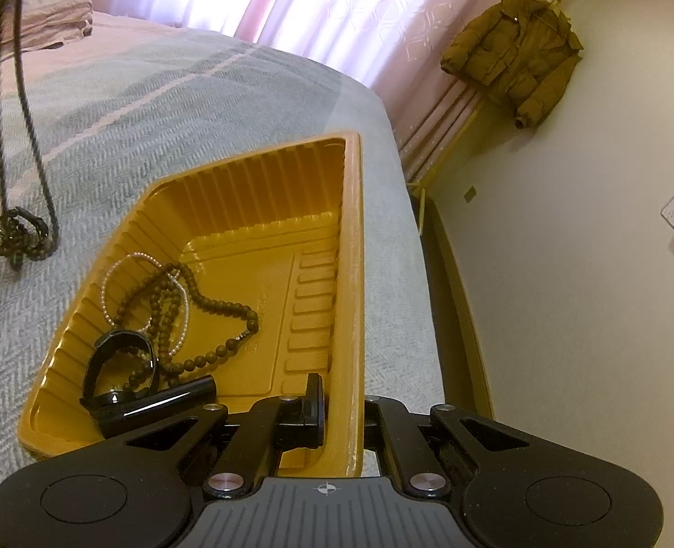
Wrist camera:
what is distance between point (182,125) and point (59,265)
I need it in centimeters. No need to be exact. 32 cm.
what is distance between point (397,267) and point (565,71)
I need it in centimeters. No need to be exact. 164 cm.
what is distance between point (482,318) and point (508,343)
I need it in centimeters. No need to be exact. 22 cm.
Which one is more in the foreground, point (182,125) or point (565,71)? Point (182,125).
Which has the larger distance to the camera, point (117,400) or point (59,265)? Point (59,265).
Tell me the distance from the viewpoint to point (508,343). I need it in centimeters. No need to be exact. 122 cm.
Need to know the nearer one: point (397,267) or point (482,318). Point (397,267).
